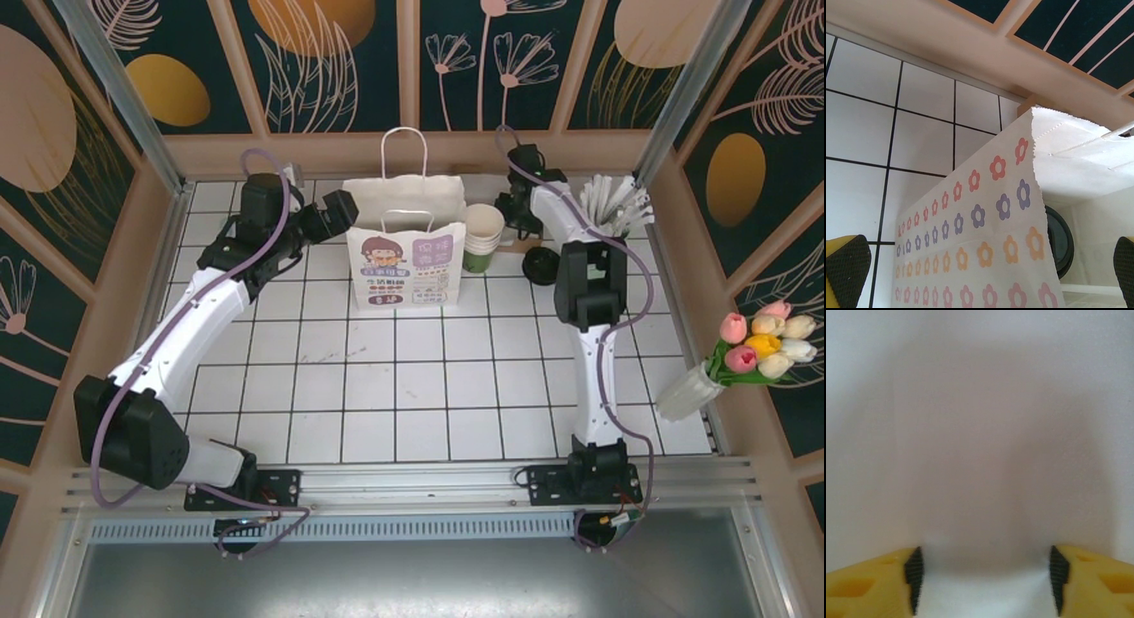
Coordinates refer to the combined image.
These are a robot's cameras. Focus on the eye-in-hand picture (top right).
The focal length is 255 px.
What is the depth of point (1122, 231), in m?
0.283
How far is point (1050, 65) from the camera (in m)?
0.517
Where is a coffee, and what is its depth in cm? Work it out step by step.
Position in the image: (1059, 242)
Edges: (1053, 210), (1068, 269)
Size in the image = sqrt((1068 - 1053)^2 + (269 - 210)^2) = 61 px
True size: about 6.4 cm
Depth = focal length * true size / size in the image = 255 * 6.4 / 61 = 26.8 cm
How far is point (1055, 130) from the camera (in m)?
0.160
